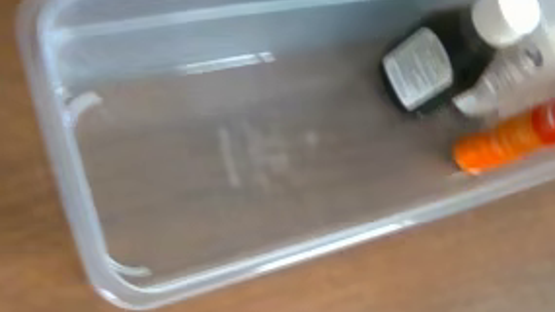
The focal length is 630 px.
Query: Seen from the camera, which is farther off, pixel column 530, row 209 or pixel column 230, row 162?
Result: pixel column 530, row 209
Query: So how far away from us is pixel column 390, row 20 in this picture (centimeters)?
Result: 40
Query: Estimate the distance from the camera to pixel column 415, row 63. (in centimeters)
Result: 40
Query: I want to know how far pixel column 552, row 8 is from the camera. (in centimeters)
Result: 37
